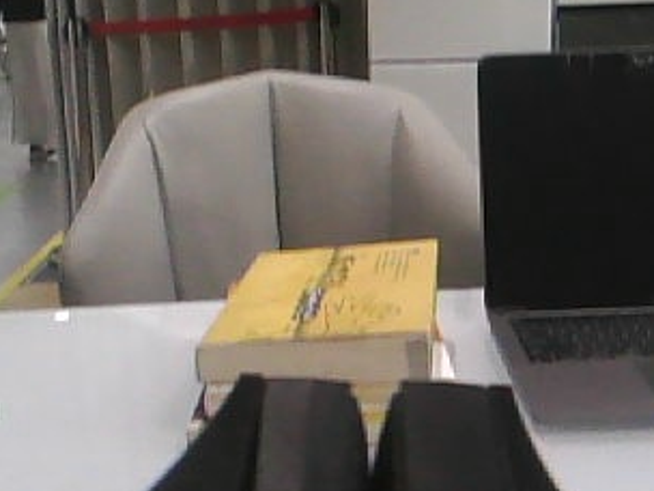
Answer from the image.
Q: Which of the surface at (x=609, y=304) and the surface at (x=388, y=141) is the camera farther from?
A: the surface at (x=388, y=141)
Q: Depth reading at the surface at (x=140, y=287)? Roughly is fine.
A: 112 cm
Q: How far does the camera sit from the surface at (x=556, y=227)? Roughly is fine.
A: 84 cm
